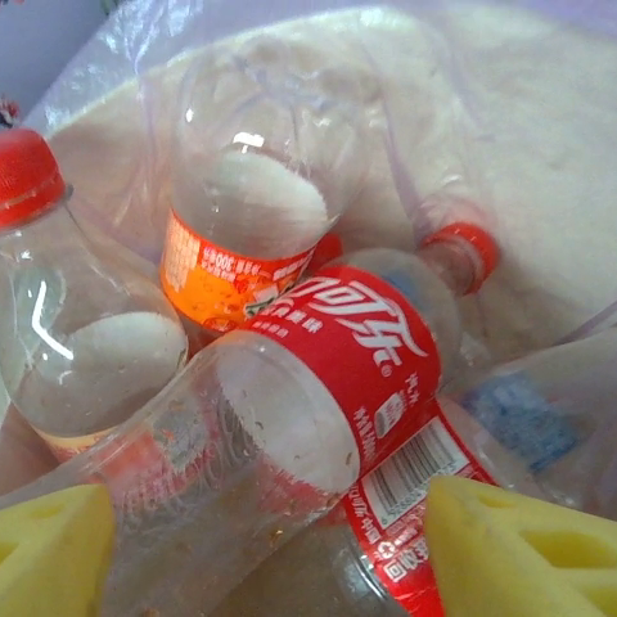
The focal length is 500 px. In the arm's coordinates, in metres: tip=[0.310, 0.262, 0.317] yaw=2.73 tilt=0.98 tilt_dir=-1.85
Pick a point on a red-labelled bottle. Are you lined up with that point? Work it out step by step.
Red-labelled bottle: pixel (359, 347)
Where the gripper would land, going straight down: (305, 534)
Gap right in the image ≈ 0.020 m
Gap up in the image ≈ 0.049 m
Image right, in the arm's axes = (cos(yaw), sin(yaw)) = (cos(2.73), sin(2.73)) = (-0.916, 0.400)
Image up, in the arm's axes = (-sin(yaw), cos(yaw)) = (-0.400, -0.916)
Move = gap right × image right + gap up × image up = 0.020 × (-0.916, 0.400) + 0.049 × (-0.400, -0.916) = (-0.038, -0.037) m
New position = tip + move = (0.310, 0.262) + (-0.038, -0.037) = (0.272, 0.225) m
Length of the move = √((-0.038)² + (-0.037)²) = 0.053 m
Lined up (within 0.02 m)? 0.053 ≥ 0.02, so no
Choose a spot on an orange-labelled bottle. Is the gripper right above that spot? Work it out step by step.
Orange-labelled bottle: pixel (243, 232)
Where the gripper would land, going straight down: (305, 534)
Gap right in the image ≈ -0.012 m
Gap up in the image ≈ 0.090 m
Image right, in the arm's axes = (cos(yaw), sin(yaw)) = (cos(2.73), sin(2.73)) = (-0.916, 0.400)
Image up, in the arm's axes = (-sin(yaw), cos(yaw)) = (-0.400, -0.916)
Move = gap right × image right + gap up × image up = -0.012 × (-0.916, 0.400) + 0.090 × (-0.400, -0.916) = (-0.025, -0.087) m
New position = tip + move = (0.310, 0.262) + (-0.025, -0.087) = (0.285, 0.175) m
Length of the move = √((-0.025)² + (-0.087)²) = 0.091 m
Lined up (within 0.02 m)? 0.091 ≥ 0.02, so no
